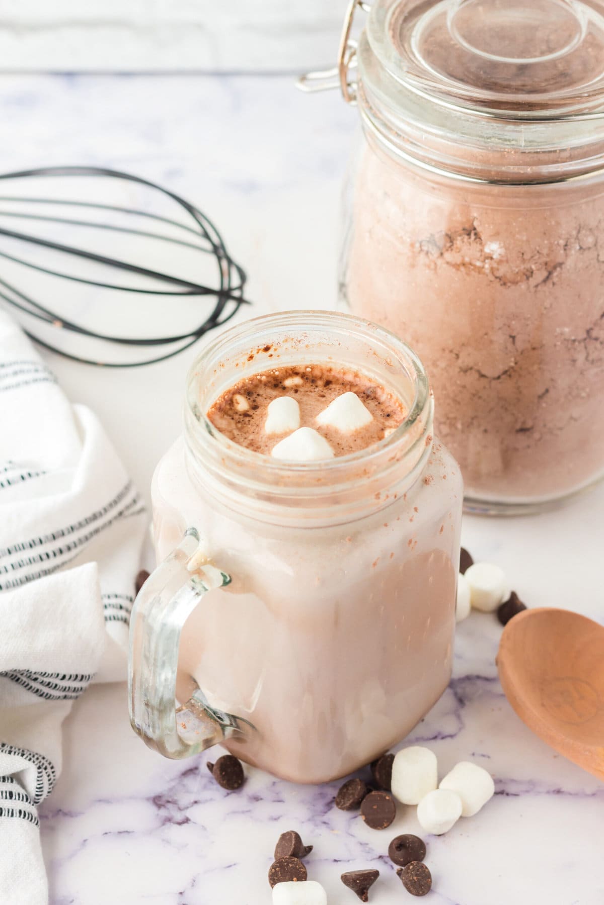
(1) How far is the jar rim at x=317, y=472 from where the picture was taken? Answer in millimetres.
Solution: About 408mm from the camera.
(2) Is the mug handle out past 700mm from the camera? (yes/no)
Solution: no
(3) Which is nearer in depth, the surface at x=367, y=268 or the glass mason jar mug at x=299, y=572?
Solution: Closer: the glass mason jar mug at x=299, y=572
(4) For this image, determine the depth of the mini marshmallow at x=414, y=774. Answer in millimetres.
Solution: It's roughly 467mm from the lens.
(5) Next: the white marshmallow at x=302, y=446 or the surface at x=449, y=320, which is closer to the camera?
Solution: The white marshmallow at x=302, y=446 is in front.
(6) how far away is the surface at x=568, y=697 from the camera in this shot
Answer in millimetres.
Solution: Looks like 490mm.
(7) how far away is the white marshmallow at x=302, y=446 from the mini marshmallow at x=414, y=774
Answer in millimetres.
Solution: Around 114mm.
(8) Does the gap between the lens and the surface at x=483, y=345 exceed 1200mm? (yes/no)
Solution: no
